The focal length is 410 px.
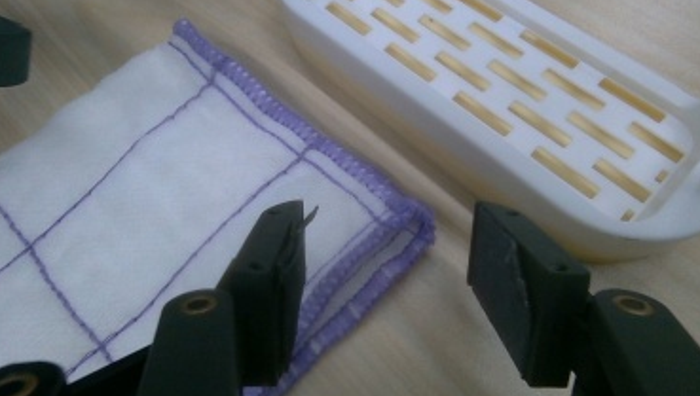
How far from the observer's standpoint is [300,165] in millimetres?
144

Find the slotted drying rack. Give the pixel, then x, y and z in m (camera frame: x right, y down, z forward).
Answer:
(537, 99), at (0.062, -0.032, 0.136)

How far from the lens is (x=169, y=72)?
168mm

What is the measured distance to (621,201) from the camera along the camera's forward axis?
119 millimetres

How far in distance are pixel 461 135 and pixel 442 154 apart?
0.01 metres

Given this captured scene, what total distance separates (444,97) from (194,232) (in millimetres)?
93

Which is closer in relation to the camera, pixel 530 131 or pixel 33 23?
pixel 530 131

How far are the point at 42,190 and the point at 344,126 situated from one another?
114mm

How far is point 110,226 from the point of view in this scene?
143 millimetres

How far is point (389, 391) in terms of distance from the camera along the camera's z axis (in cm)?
11.5

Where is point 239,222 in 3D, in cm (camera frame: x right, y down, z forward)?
(-3.7, 0.8, 13.9)

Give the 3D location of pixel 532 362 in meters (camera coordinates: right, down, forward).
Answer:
(0.032, 0.029, 0.072)

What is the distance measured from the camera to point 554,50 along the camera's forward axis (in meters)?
0.14

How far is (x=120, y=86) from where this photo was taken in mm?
168

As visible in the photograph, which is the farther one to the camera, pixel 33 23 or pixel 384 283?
pixel 33 23

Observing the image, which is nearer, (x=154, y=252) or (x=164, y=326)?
(x=164, y=326)

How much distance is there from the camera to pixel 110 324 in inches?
5.08
